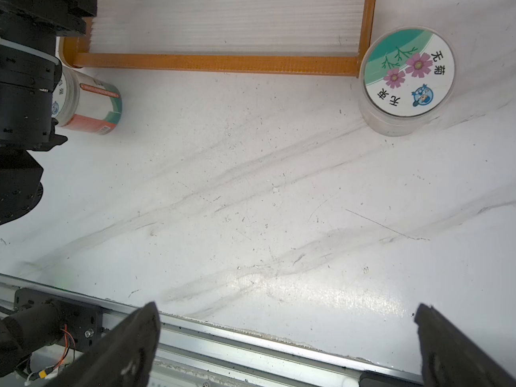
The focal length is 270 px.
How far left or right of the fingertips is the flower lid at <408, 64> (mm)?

right 110

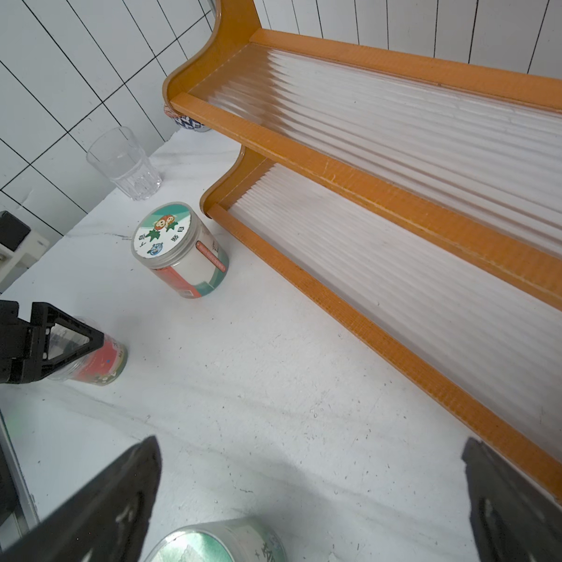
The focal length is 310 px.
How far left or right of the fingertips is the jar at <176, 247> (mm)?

left 151

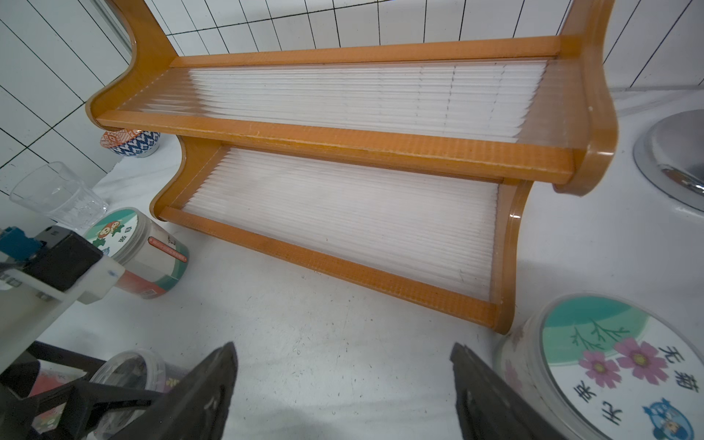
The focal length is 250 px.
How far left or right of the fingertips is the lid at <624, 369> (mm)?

right 158

